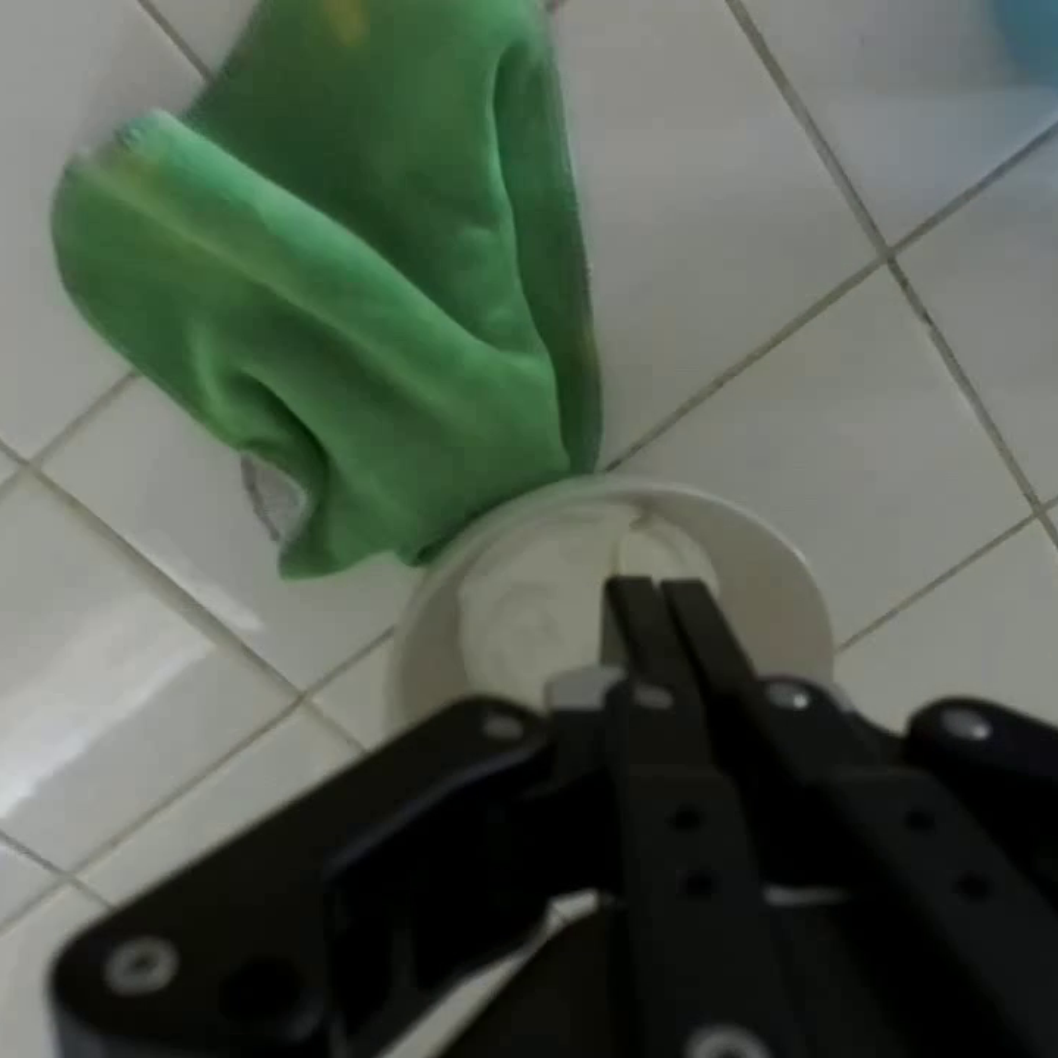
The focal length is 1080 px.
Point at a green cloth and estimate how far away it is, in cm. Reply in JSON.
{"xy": [318, 237], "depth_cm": 25.3}
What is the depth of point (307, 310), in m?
0.26
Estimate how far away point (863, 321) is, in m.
0.32
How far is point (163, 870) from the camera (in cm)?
38.5
